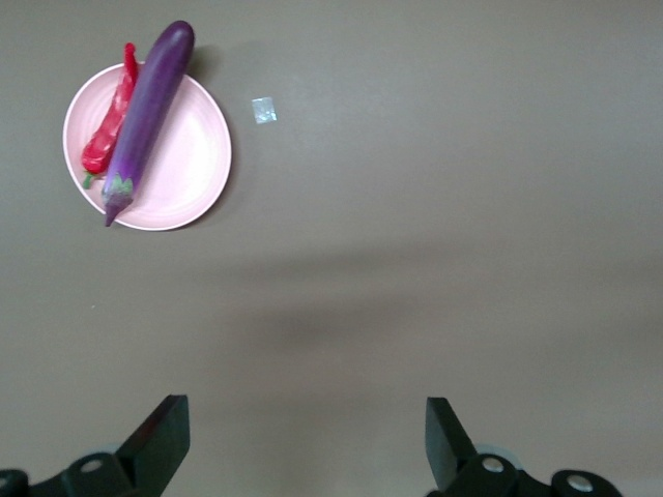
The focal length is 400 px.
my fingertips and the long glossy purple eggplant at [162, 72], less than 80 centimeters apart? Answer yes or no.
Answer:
yes
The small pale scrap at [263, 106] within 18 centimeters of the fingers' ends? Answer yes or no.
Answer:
no
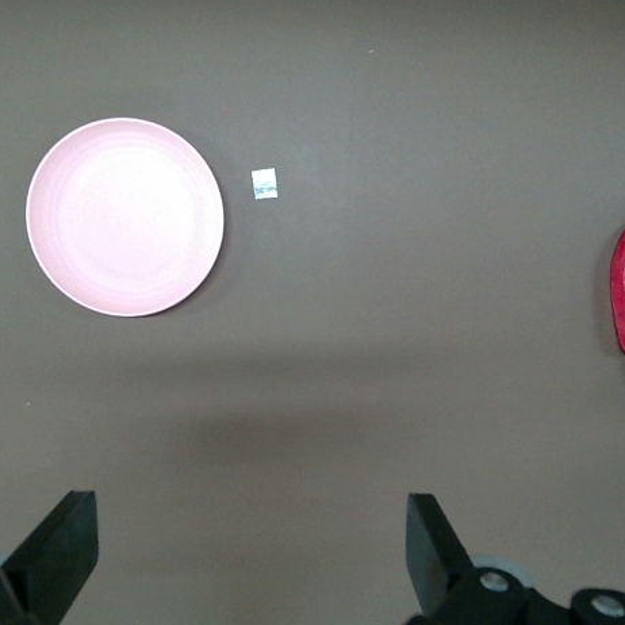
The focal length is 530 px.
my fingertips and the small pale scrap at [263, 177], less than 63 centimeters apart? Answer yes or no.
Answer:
yes
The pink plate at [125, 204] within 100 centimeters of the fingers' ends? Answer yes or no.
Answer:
yes
